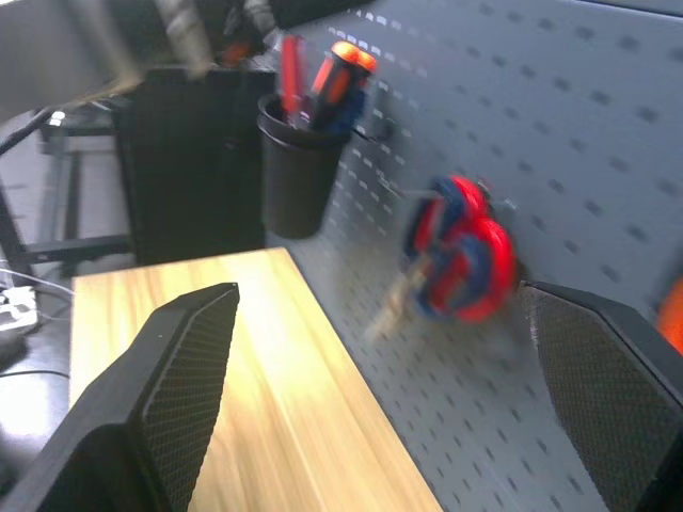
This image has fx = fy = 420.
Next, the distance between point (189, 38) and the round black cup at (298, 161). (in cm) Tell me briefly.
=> About 14.5 centimetres.
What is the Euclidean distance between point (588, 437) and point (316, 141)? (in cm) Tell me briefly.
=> Close to 27.3 centimetres.
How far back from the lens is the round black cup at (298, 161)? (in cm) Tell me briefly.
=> Roughly 33.0 centimetres.
